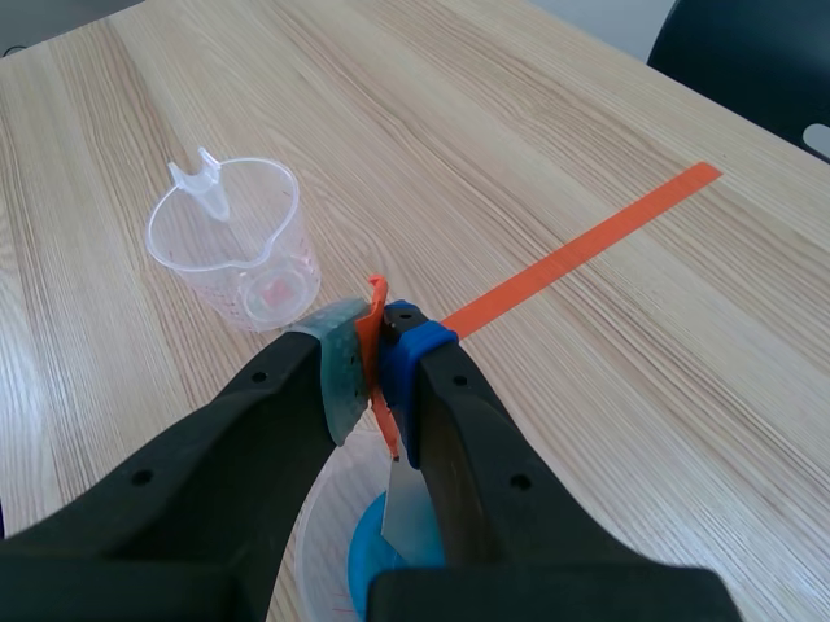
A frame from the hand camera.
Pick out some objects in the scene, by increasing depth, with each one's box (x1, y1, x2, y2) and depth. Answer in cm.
- clear plastic container: [294, 432, 390, 622], 28.8 cm
- orange tape strip: [442, 163, 721, 338], 33.4 cm
- clear plastic measuring cup: [147, 148, 320, 330], 35.6 cm
- black chair: [648, 0, 830, 162], 46.2 cm

